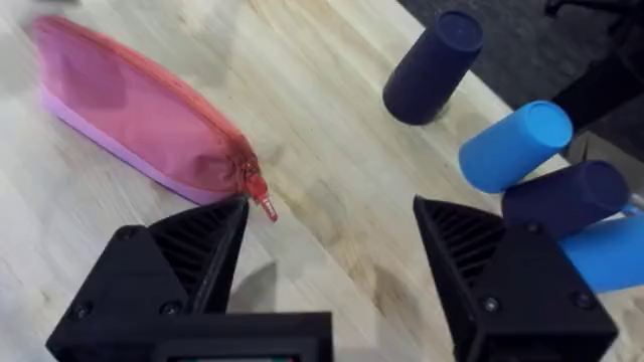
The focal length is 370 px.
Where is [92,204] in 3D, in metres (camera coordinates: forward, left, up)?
(0.350, 0.223, -0.028)

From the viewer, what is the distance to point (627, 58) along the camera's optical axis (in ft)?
3.54

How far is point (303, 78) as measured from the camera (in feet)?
1.46

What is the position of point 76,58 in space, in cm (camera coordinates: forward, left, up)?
(31.0, 21.1, 9.9)

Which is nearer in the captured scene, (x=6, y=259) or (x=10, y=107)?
(x=6, y=259)

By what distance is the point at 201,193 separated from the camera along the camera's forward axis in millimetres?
349

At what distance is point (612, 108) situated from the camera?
1.20 metres

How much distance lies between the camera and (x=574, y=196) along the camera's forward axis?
34.6 cm

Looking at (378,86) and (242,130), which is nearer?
(242,130)

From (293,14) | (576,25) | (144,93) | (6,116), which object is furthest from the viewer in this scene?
(576,25)

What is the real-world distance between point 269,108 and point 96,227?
0.21 meters

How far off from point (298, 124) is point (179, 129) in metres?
0.14

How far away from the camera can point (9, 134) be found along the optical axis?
0.36 m

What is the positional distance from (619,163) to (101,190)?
6.305 feet

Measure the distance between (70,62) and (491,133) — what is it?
1.339 ft

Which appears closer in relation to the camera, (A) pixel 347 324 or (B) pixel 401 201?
(A) pixel 347 324

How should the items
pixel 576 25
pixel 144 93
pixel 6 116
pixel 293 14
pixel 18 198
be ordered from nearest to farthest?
pixel 144 93, pixel 18 198, pixel 6 116, pixel 293 14, pixel 576 25

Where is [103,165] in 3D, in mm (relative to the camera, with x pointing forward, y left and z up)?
(364, 221, 10)

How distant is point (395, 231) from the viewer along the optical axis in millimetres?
397

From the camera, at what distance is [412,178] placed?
424 millimetres

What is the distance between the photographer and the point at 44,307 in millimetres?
313

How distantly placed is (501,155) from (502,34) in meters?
1.72

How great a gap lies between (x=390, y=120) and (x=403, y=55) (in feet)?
0.34
